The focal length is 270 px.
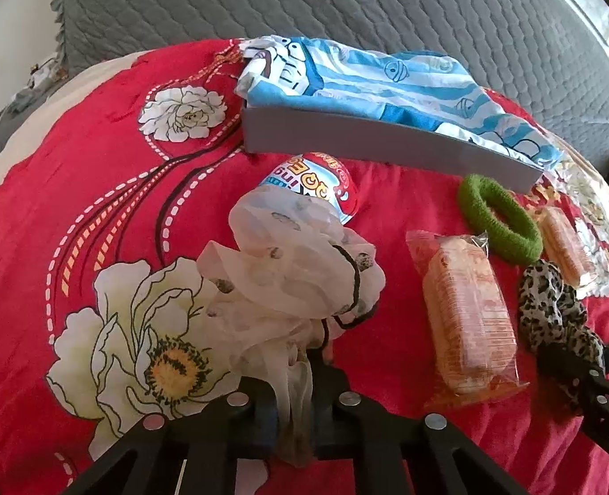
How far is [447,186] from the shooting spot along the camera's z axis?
20.0 centimetres

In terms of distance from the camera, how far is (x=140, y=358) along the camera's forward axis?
0.101m

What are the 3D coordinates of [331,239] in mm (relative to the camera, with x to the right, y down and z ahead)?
(9, -3, 96)

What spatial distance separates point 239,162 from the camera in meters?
0.193

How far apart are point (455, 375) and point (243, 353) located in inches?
3.72

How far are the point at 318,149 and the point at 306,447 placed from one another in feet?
0.621

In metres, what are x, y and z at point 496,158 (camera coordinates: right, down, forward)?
(0.175, -0.086, 0.196)

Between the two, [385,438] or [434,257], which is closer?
[385,438]

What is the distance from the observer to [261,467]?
0.077m

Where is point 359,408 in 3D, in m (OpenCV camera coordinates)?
(0.017, 0.047, 0.069)

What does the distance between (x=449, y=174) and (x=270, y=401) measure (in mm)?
227

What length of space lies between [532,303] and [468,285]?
0.058 metres

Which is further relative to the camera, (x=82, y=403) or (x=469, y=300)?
(x=469, y=300)

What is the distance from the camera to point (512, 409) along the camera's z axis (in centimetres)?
9.8

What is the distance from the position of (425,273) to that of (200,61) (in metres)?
0.387

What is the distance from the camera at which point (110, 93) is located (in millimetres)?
218

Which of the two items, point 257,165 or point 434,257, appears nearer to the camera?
point 434,257

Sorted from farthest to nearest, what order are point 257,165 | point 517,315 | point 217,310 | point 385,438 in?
point 257,165 → point 517,315 → point 217,310 → point 385,438

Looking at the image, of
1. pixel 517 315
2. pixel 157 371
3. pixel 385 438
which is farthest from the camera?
pixel 517 315

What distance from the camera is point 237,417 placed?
6.8 centimetres

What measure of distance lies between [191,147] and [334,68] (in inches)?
9.61

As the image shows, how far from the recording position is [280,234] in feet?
0.279

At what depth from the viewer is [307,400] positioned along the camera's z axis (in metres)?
0.078
